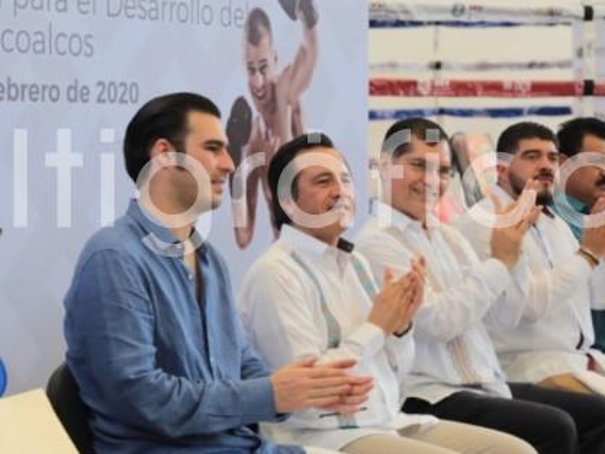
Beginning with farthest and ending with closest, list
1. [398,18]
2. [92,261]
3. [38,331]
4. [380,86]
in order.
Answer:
1. [380,86]
2. [398,18]
3. [38,331]
4. [92,261]

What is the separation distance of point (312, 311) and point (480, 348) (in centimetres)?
78

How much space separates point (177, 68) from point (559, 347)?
146 cm

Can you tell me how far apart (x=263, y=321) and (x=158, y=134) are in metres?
0.55

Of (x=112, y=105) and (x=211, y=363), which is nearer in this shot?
(x=211, y=363)

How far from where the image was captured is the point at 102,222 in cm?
415

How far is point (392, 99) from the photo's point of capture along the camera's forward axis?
11.1 metres

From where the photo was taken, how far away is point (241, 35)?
4.60 m

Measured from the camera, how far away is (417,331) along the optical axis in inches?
168

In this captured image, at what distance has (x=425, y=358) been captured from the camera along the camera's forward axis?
437 centimetres

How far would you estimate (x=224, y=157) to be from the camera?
11.6 ft

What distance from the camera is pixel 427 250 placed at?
4449 millimetres

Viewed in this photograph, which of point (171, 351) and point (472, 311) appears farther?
point (472, 311)

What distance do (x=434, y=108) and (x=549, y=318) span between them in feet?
14.1

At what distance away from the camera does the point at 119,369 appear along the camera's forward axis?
3.24 m

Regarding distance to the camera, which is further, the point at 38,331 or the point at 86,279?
the point at 38,331

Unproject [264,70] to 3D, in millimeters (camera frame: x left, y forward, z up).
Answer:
(109, 4680, 453)

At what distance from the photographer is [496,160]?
5.30 metres

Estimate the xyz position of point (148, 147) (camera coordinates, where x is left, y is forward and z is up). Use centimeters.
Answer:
(34, 353, 17)

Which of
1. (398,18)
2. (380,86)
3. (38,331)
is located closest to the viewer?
(38,331)

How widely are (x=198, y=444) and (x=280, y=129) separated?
157cm

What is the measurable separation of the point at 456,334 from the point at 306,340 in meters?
0.66

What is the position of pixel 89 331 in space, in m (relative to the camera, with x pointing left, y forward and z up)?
(0.44, 3.30, -0.21)
